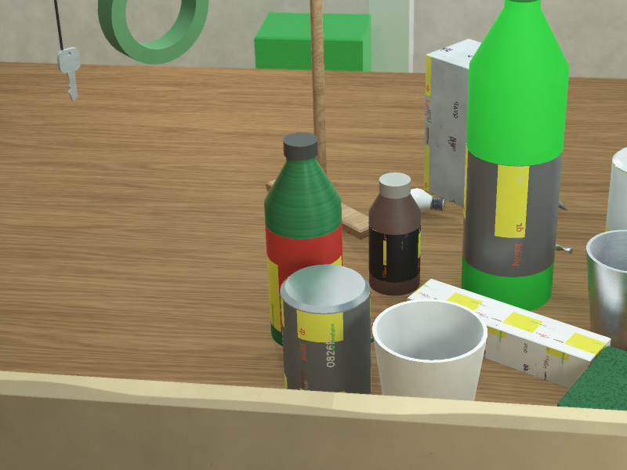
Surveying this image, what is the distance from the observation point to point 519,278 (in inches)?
44.40

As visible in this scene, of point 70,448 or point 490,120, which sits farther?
point 490,120

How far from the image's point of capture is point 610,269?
1.029 m

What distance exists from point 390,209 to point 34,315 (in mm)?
358

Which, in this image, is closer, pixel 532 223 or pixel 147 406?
pixel 147 406

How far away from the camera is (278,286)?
1.078 m

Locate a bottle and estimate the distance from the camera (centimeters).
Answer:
(299, 220), 103.5 centimeters

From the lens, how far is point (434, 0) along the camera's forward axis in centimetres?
365.5

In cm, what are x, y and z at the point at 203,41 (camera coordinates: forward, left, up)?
(381.0, 34.7, 61.2)

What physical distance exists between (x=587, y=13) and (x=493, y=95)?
8.887 feet

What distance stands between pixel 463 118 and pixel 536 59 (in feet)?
0.847

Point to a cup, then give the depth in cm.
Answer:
(429, 341), 98.2 cm

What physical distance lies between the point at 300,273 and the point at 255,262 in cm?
24.4

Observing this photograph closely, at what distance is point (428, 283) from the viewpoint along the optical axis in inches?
44.39

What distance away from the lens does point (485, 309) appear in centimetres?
108.6

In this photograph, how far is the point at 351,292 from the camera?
3.208 feet

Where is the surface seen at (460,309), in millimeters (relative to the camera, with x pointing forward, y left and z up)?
(961, -117, -59)

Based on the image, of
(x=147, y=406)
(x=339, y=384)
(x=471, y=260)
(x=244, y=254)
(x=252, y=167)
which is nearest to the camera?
(x=147, y=406)

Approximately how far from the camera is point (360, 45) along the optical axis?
2.893 m
